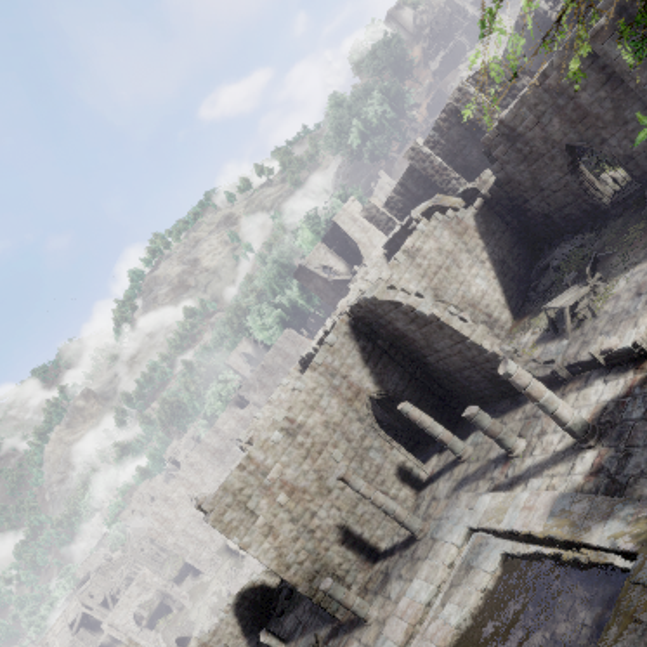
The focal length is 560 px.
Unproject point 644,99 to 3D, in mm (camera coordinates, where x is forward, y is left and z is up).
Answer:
(19520, -11194, 7674)

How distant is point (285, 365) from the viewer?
72.3 m

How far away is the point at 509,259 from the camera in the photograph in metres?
27.5

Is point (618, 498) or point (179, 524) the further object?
point (179, 524)

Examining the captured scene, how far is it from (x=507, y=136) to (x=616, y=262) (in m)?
7.37

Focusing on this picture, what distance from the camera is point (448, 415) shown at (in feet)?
79.5

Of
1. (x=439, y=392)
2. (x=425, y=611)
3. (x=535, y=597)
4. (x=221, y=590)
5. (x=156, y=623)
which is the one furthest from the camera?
(x=156, y=623)

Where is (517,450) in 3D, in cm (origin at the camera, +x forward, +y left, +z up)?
(1748, -641, -419)

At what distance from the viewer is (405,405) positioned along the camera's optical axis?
20701mm

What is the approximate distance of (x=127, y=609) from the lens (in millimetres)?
61951

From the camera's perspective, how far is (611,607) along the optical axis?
10.5 metres

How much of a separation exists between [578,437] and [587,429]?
0.33m

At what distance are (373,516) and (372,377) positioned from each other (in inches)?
231

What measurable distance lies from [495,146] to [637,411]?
604 inches

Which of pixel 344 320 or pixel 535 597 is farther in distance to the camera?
pixel 344 320

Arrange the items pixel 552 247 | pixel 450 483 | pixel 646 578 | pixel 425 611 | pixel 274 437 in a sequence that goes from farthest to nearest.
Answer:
pixel 552 247 → pixel 274 437 → pixel 450 483 → pixel 425 611 → pixel 646 578

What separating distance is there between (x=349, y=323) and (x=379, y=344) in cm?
157

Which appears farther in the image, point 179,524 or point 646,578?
point 179,524

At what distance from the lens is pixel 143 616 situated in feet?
243

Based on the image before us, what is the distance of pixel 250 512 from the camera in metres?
20.6

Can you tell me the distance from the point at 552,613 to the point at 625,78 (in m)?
17.5

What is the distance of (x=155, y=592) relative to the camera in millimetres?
63143

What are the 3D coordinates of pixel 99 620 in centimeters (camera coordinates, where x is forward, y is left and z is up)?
(6902, 2838, -3797)
